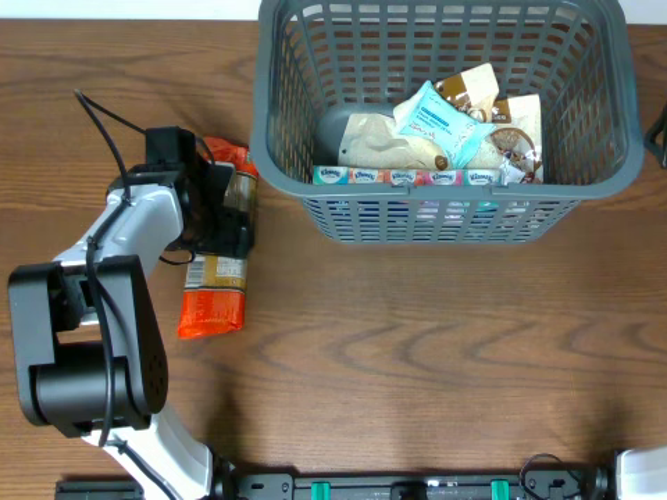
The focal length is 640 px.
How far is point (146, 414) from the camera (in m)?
0.48
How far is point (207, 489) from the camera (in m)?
0.67
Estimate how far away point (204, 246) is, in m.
0.84
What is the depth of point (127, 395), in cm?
47.1
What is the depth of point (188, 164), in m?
0.76
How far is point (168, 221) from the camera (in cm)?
63.4
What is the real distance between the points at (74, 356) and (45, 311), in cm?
4.0
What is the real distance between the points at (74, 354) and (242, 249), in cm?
39.0
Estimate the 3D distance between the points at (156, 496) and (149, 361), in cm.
21.9
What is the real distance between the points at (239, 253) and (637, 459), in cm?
54.5
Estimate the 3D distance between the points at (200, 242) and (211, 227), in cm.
2.5
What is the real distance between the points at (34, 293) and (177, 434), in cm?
21.6
